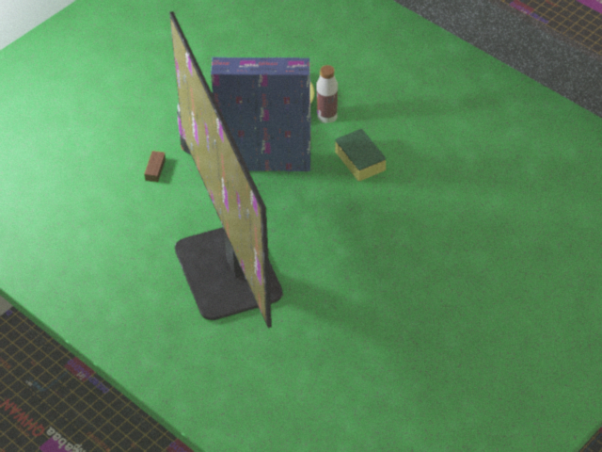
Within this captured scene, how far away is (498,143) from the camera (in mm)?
3245

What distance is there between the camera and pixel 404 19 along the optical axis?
3515 millimetres

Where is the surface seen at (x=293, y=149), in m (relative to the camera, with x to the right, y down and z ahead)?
(-0.017, -0.160, 3.148)

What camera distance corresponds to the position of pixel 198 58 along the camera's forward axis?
3435mm

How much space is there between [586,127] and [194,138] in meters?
0.89

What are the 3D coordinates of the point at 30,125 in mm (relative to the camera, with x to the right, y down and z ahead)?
(-592, -219, 3300)

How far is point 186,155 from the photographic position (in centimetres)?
323.4

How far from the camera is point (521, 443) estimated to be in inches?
108.05

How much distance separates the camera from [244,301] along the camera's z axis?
116.39 inches

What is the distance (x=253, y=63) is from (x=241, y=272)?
418 millimetres

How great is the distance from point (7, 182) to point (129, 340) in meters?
0.51

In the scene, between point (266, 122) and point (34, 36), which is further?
point (34, 36)

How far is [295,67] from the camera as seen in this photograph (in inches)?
118.22

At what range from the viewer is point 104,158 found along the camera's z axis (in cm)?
323.2

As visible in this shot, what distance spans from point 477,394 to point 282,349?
380 millimetres

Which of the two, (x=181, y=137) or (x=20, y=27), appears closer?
(x=181, y=137)

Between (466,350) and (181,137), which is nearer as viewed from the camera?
(466,350)
